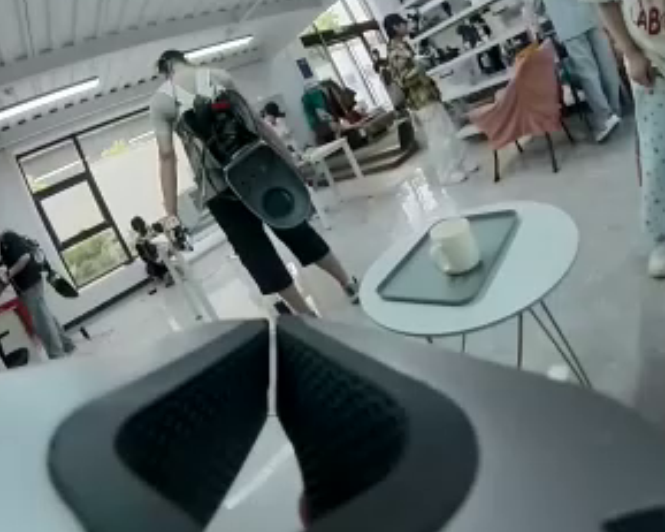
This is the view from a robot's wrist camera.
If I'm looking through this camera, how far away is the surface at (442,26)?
The distance from the camera to the surface at (442,26) is 310.8 centimeters.
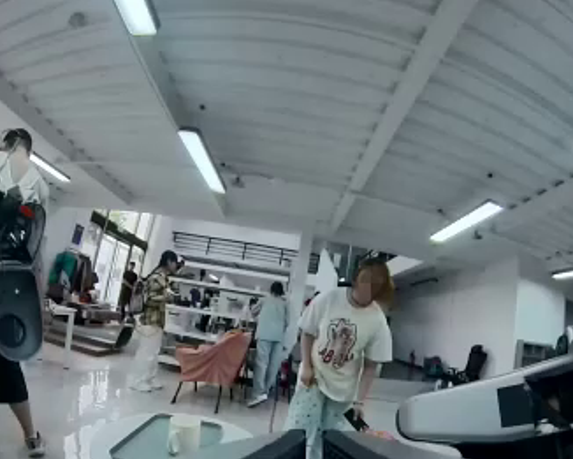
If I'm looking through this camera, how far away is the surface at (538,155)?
The distance from the camera to the surface at (538,155) is 189.6 centimeters.
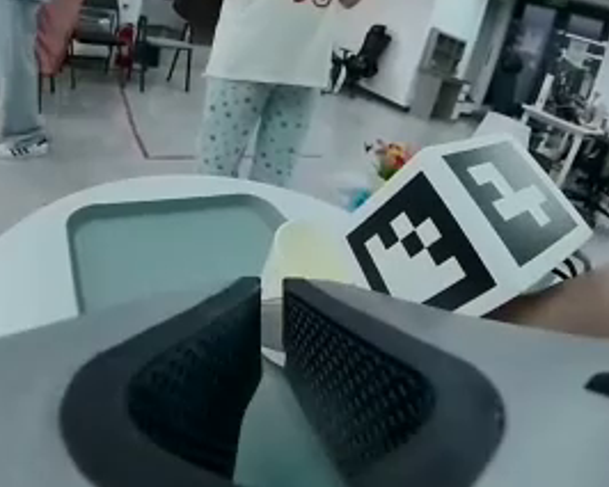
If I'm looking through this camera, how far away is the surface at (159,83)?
The distance from the camera to the surface at (159,83) is 266.7 centimeters.
